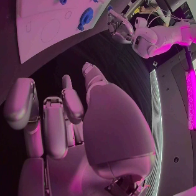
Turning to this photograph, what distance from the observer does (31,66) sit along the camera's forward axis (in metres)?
0.21

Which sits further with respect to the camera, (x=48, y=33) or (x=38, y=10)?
(x=48, y=33)

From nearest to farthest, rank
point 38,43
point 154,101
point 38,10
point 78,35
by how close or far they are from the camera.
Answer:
1. point 38,10
2. point 38,43
3. point 78,35
4. point 154,101

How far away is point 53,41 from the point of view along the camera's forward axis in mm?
223

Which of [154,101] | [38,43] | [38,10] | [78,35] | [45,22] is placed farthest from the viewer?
[154,101]

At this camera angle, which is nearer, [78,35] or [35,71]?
[35,71]

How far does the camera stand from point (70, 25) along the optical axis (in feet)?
0.75

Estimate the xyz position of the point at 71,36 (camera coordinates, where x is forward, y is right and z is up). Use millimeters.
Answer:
(302, -109, 208)

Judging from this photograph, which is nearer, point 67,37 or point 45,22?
point 45,22

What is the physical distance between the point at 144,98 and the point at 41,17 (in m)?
2.08

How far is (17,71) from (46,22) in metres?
0.14

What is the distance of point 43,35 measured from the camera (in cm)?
16.1

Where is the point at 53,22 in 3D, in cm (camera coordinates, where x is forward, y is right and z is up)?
(15.7, -10.8, 15.4)

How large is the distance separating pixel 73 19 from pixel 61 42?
9.5cm

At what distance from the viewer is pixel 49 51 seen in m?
0.25

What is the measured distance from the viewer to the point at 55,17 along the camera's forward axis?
0.15 m

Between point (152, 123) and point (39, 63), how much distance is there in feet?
7.59

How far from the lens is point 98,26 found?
471mm

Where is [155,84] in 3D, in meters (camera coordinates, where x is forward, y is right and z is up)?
(2.377, 1.898, 0.324)

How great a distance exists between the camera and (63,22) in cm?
19.0

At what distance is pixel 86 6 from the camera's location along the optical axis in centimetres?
20.7

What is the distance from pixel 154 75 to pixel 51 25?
128.35 inches

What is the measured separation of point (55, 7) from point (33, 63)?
0.533ft
